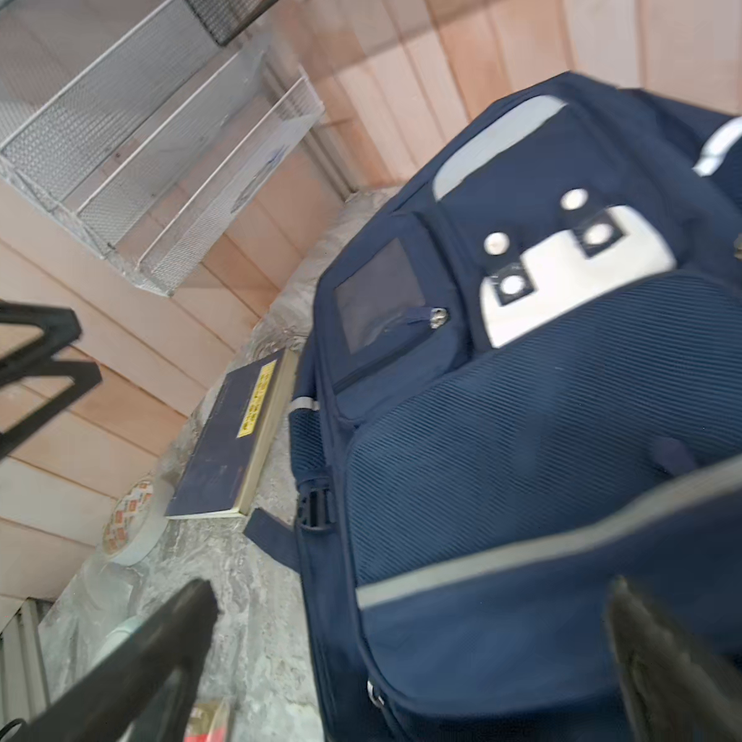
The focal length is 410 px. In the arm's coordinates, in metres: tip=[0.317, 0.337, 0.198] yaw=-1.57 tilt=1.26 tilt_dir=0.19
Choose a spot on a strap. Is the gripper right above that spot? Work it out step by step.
Strap: pixel (269, 534)
Going straight down, the gripper lands at: (553, 674)
Offset right in the image: about -0.242 m
Offset up in the image: about 0.122 m
Image right, in the arm's axes = (cos(yaw), sin(yaw)) = (cos(-1.57), sin(-1.57)) = (0.001, -1.000)
Image up, in the arm's axes = (-sin(yaw), cos(yaw)) = (1.000, 0.001)
Move = offset right * image right + offset up * image up = -0.242 * (0.001, -1.000) + 0.122 * (1.000, 0.001) = (0.122, 0.242) m
Goal = tip + move = (0.317, 0.337) + (0.122, 0.242) = (0.439, 0.579) m
Distance to move = sqrt(0.122^2 + 0.242^2) = 0.271 m
Lined up (within 0.02 m)? 0.271 >= 0.02, so no
